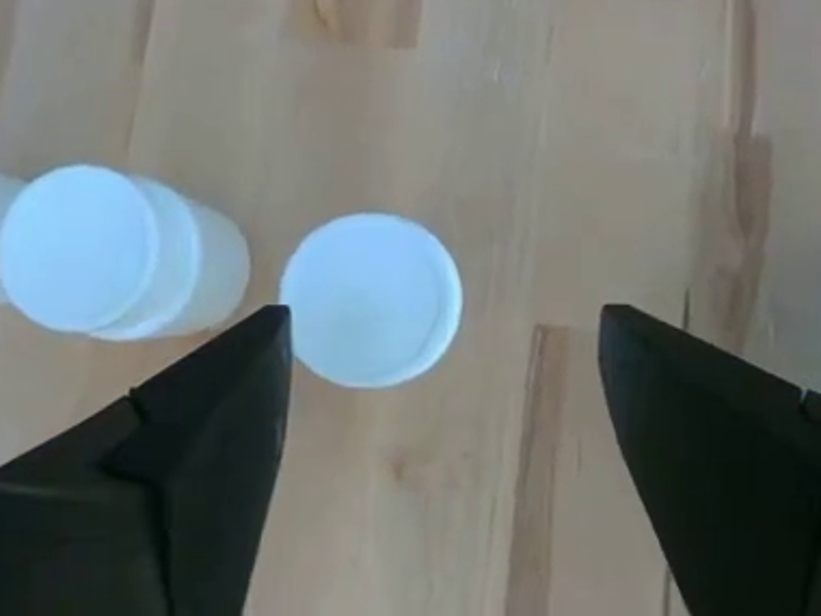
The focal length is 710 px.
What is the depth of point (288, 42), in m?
0.228
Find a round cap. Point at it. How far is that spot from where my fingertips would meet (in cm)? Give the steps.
Where the fingertips would meet: pixel (465, 340), depth ≈ 10.9 cm
Round cap: pixel (372, 282), depth ≈ 14.5 cm
Ahead = object depth - fingertip depth = 14.5 - 10.9 = 3.6 cm
Right of the fingertips ≈ -1.5 cm
Down from the fingertips ≈ -0.6 cm
Straight-line distance = √(ahead² + right² + down²) = √(3.6² + (-1.5)² + (-0.6)²) = 3.9 cm
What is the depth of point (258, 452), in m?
0.088
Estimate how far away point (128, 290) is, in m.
0.148
